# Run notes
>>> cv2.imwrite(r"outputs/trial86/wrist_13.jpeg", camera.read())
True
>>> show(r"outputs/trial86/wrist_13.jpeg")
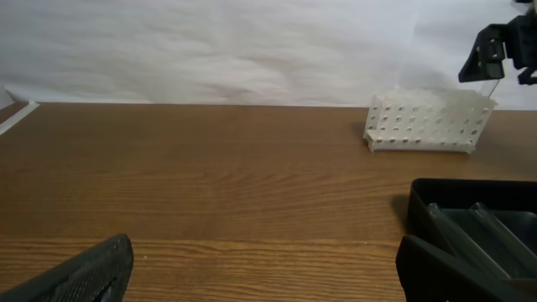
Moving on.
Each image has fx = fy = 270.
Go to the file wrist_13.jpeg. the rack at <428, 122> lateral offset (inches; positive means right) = 9.7
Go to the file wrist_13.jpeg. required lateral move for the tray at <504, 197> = right
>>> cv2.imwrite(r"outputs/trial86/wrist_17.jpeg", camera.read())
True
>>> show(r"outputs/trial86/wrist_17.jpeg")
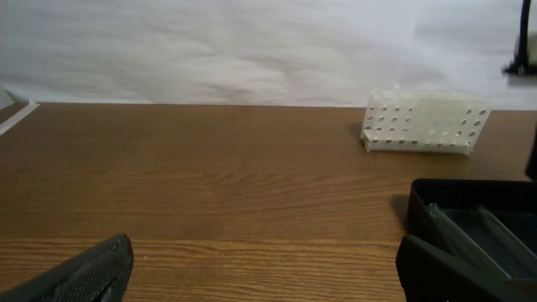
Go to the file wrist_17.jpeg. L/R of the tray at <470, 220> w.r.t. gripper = right
